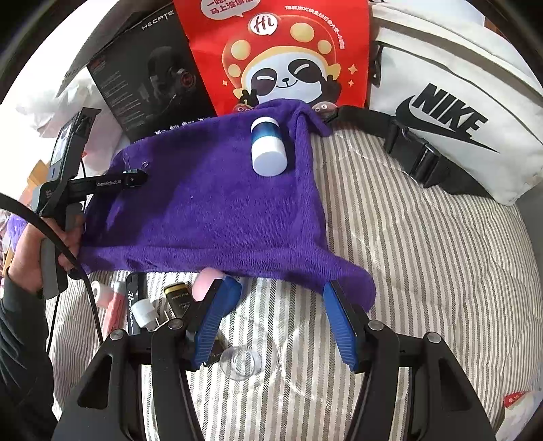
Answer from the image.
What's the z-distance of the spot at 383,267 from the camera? 15.6 cm or so.
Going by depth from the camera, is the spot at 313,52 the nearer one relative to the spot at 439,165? nope
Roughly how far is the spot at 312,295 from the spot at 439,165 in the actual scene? They're about 18.2 cm apart.
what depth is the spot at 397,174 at Looks like 20.3 cm.
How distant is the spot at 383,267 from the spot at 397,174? Roughly 11.6 cm in a straight line.
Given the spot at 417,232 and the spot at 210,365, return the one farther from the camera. The farther one is the spot at 417,232.
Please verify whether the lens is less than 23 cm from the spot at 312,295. yep
